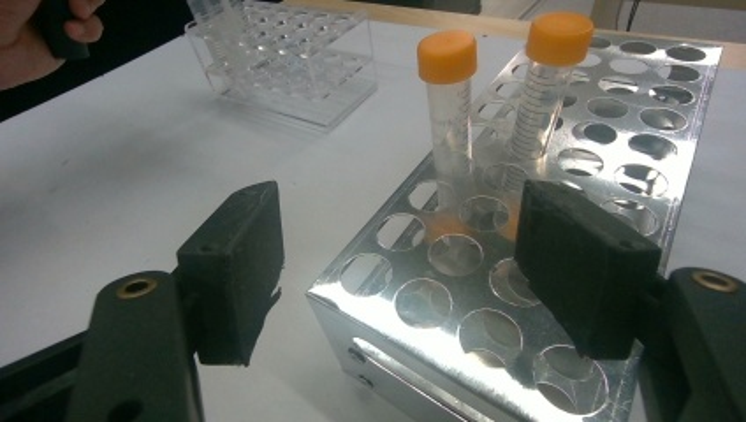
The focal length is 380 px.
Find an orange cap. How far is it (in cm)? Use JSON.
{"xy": [446, 48], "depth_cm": 13.2}
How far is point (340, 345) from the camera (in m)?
0.16
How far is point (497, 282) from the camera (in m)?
0.13
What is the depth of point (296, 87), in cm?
32.0
